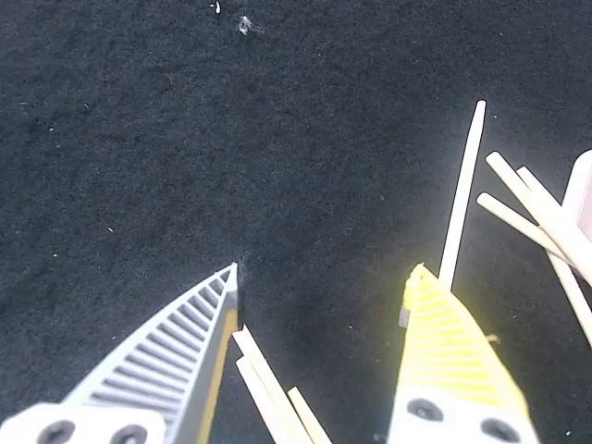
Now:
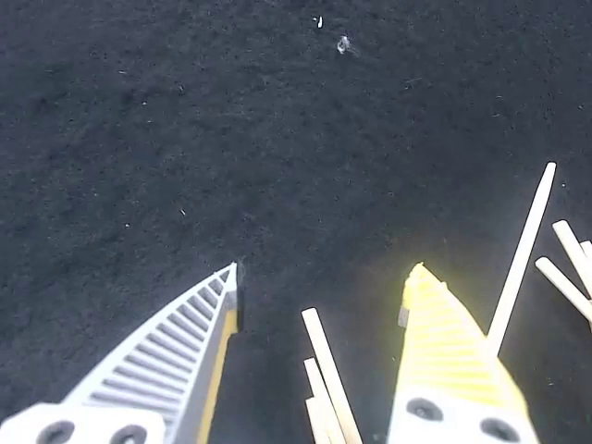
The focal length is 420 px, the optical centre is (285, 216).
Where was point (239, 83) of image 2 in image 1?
[145, 87]
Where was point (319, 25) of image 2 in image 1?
[217, 10]
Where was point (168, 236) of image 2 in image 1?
[99, 256]
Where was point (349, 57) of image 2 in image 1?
[254, 36]
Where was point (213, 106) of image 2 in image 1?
[122, 116]
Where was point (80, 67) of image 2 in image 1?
out of view
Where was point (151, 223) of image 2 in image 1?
[79, 247]
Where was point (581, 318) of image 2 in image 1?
[535, 245]
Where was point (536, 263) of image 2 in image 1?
[478, 200]
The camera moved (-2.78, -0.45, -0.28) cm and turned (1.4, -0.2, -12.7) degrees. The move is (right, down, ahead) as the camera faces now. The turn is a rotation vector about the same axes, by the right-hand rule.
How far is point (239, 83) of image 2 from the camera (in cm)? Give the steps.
In image 1: (145, 87)
Lens distortion: small
Without the rotation = (145, 87) rotated by (-1.4, 0.2, 12.7) degrees = (178, 71)
Disparity in x = 178 - 239 = -61 px
Pixels from centre = 178 - 285 = -107 px
Depth = (focal length * move right - pixels from centre * move ahead) / disparity = (420 * (-2.78) - (-107) * (-0.28)) / (-61) = (-1167.6 - 29.96) / (-61) = -1197.56 / (-61) = 19.6 cm
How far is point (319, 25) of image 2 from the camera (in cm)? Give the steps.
In image 1: (217, 10)
Lens distortion: small
Without the rotation = (217, 10) rotated by (-1.4, 0.2, 12.7) degrees = (265, 13)
Disparity in x = 265 - 319 = -54 px
Pixels from centre = 265 - 285 = -20 px
Depth = (focal length * move right - pixels from centre * move ahead) / disparity = (420 * (-2.78) - (-20) * (-0.28)) / (-54) = (-1167.6 - 5.6) / (-54) = -1173.2 / (-54) = 21.7 cm
